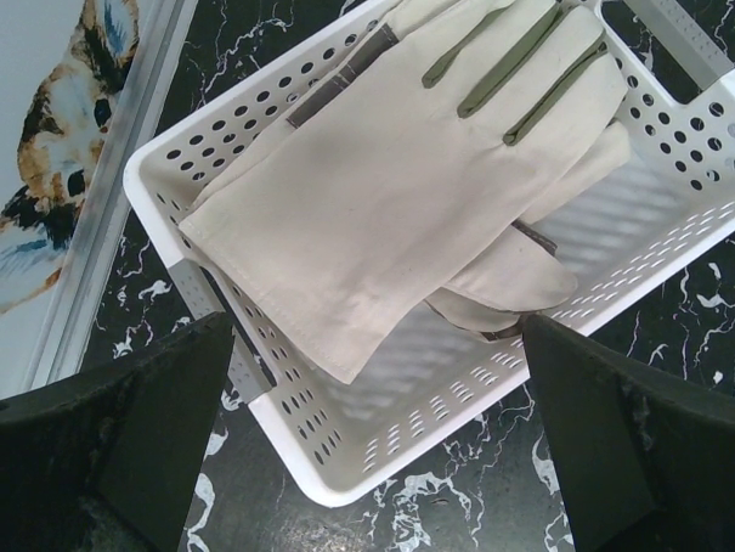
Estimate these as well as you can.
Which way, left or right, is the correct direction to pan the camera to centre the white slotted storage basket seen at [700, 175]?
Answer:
Right.
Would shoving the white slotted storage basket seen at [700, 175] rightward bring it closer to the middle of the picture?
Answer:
No.
